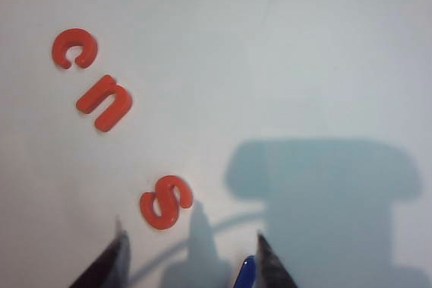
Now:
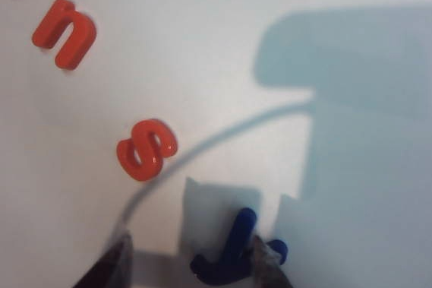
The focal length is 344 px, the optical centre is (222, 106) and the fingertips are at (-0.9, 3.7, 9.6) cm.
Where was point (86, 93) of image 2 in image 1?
[117, 152]
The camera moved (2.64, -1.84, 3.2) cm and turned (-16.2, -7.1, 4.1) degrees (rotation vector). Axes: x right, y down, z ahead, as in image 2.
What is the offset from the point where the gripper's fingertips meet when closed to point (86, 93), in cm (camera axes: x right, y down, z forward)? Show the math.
In image 1: (117, 152)
Lens distortion: small
Without the rotation = (117, 152) rotated by (16.2, 7.1, -4.1) degrees = (162, 60)
Disparity in x = 162 - 86 = 76 px
Pixels from centre = 162 - 222 = -60 px
Depth = (focal length × move right - pixels from centre × move ahead) / disparity = (344 × 2.64 - (-60) × 3.2) / 76 = (908.16 - (-192)) / 76 = 1100.16 / 76 = 14.5 cm
Right of the camera = (x - centre x) × depth / focal length = (86 - 222) × 14.5 / 344 = -5.7 cm
Down from the camera = (y - centre y) × depth / focal length = (93 - 106) × 14.5 / 344 = -0.5 cm
Offset = (right, down, depth) - fingertips = (-5.7, -0.5, 14.5) - (-0.9, 3.7, 9.6) = (-4.8, -4.2, 4.9) cm
Between the fingers? no
